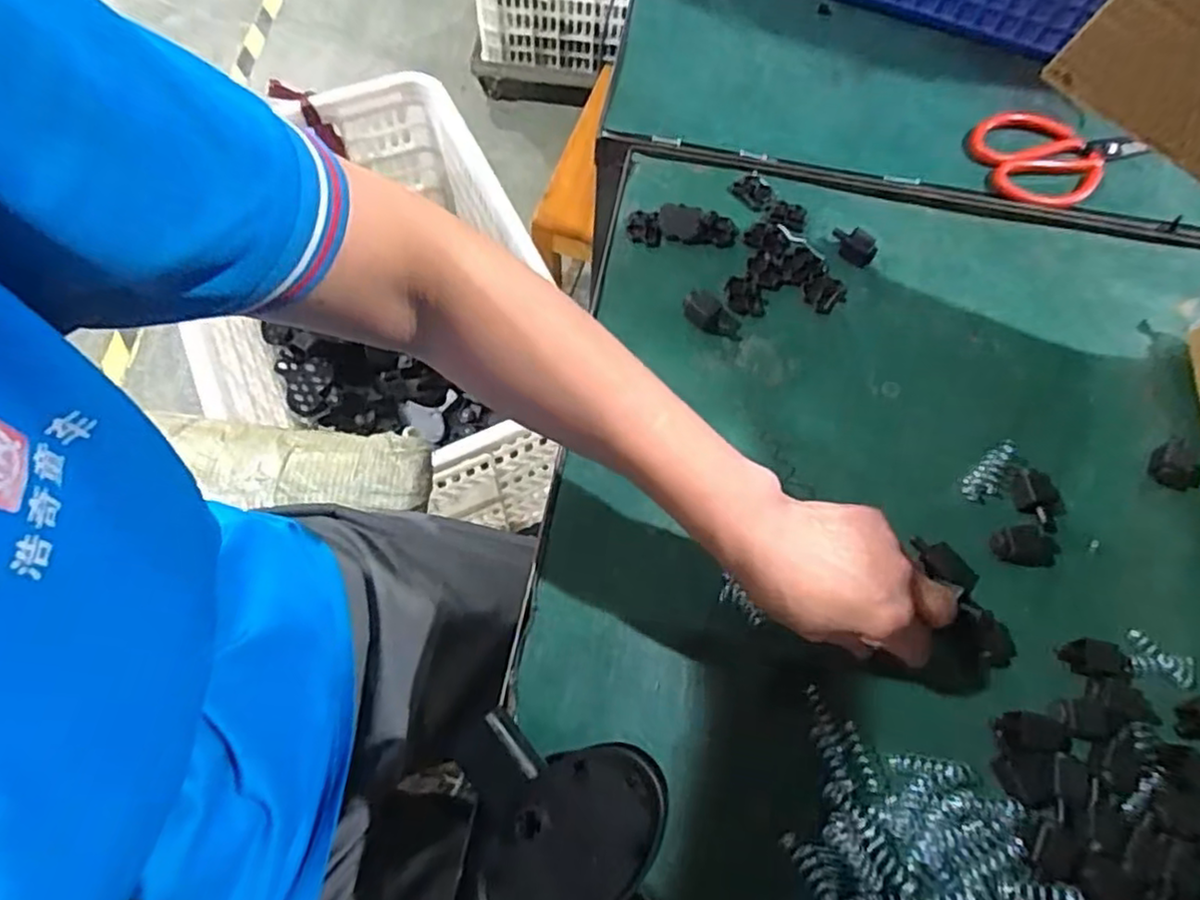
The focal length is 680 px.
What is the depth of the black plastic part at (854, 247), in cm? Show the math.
Edges: (838, 247), (877, 247)
Physical size ≈ 3.0 cm
Size in the image = 877 - 838 = 39 px
Depth = focal length · physical size / size in the image = 680 · 3.0 / 39 = 52.3 cm
